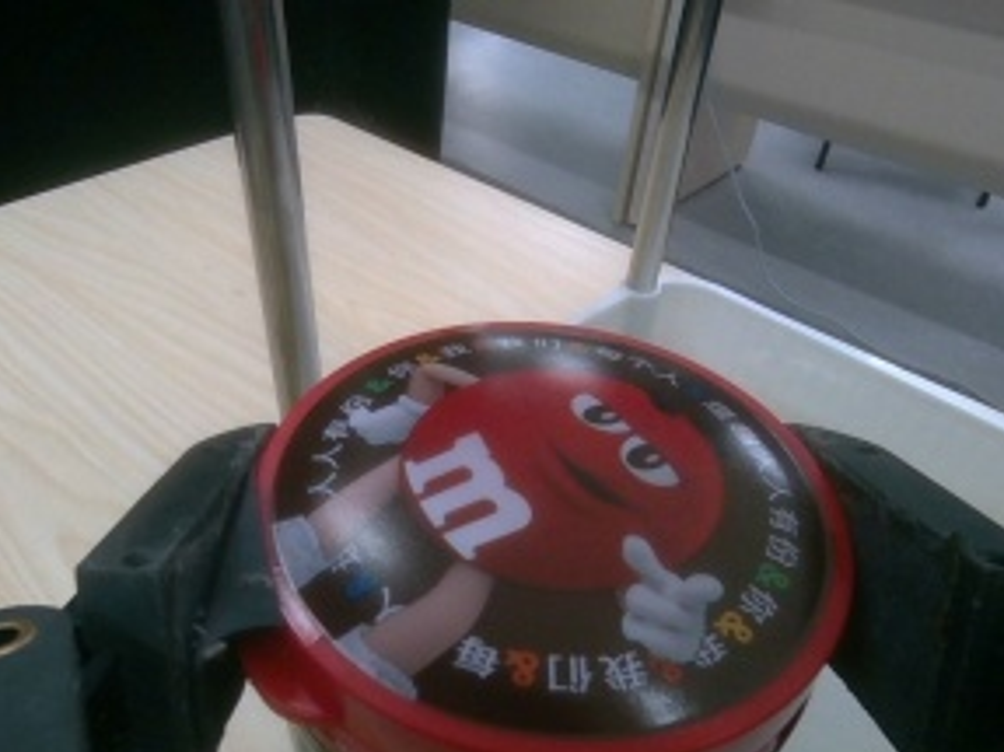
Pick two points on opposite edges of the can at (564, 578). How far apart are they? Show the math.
Real span: about 5.8 cm
Opposite edges: (274, 578), (851, 578)
Span in the image = 851 - 274 = 577 px
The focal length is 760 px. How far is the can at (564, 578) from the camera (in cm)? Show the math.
Depth = focal length * real span / span in the image = 760 * 5.8 / 577 = 7.6 cm
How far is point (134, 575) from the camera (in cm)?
6.3
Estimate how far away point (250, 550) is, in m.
0.077
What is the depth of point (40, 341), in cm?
38.0
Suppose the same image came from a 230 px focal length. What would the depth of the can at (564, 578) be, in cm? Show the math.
Depth = focal length * real span / span in the image = 230 * 5.8 / 577 = 2.3 cm
